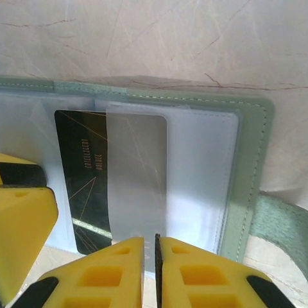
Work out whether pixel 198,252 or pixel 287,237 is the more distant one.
pixel 287,237

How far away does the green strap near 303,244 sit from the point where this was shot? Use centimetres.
roughly 9.8 cm

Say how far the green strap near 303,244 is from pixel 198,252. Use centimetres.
roughly 5.0 cm

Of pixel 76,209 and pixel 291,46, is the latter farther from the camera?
no

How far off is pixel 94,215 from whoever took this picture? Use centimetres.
roughly 13.9 cm

